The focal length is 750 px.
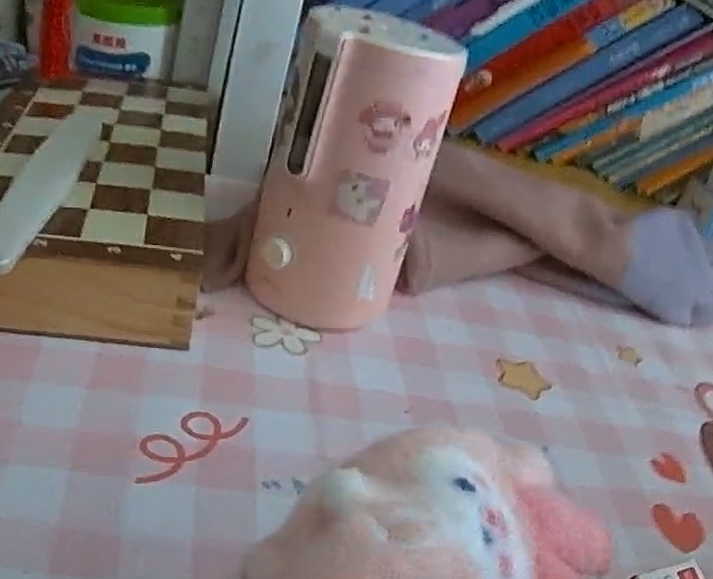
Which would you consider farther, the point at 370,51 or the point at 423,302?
the point at 423,302

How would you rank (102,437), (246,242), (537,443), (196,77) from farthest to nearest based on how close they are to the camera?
(196,77) > (246,242) > (537,443) > (102,437)

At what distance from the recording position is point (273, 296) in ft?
1.321

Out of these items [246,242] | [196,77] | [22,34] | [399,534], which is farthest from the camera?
[22,34]

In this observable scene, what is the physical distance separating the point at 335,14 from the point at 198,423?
0.207 m

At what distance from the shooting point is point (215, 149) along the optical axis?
20.42 inches

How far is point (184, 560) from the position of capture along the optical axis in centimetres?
25.9

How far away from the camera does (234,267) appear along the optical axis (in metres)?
0.418

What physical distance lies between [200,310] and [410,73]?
16.4cm

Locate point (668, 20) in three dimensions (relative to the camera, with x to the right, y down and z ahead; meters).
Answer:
(0.267, -0.239, 0.583)

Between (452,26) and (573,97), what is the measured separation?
12.1cm

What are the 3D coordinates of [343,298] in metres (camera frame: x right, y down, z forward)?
(-0.007, 0.004, 0.397)

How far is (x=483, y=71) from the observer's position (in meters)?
0.598

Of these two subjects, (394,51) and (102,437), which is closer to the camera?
(102,437)

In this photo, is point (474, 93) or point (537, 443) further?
point (474, 93)

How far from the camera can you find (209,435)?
318mm

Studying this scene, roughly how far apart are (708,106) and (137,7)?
1.618 ft

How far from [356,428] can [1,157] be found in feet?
0.810

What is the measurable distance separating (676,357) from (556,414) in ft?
0.516

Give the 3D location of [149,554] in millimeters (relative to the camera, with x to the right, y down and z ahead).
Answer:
(-76, 96, 257)

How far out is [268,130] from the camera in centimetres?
51.9

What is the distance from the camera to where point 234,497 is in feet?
0.957

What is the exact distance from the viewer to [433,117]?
357 millimetres
